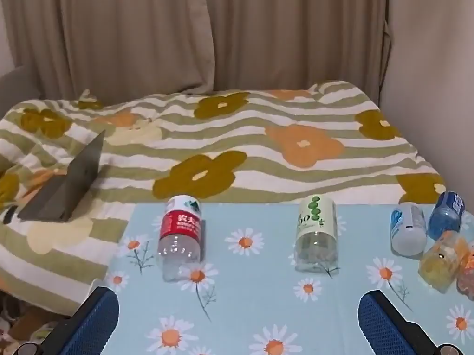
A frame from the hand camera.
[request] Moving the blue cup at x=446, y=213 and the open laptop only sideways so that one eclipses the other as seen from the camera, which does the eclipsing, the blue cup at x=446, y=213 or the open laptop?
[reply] the blue cup
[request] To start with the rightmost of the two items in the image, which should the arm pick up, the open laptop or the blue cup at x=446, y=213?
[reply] the blue cup
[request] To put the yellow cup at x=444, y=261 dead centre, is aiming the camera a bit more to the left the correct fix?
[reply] no
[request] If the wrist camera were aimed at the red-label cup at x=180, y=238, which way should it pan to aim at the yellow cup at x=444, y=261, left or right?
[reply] right
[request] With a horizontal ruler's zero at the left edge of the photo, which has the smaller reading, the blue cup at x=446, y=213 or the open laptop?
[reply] the open laptop
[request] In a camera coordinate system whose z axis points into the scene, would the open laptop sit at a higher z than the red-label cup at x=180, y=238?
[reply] yes
